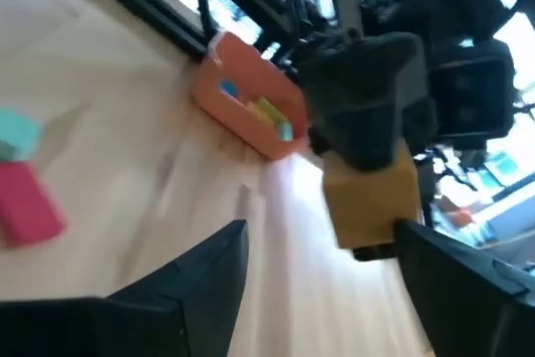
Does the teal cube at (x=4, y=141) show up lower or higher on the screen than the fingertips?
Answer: higher
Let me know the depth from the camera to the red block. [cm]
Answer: 22.3 cm
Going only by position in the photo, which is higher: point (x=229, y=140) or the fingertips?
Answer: point (x=229, y=140)
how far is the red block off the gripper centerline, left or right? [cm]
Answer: 20.7 cm to the left
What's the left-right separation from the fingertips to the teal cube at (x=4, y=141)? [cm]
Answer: 21.2 cm to the left
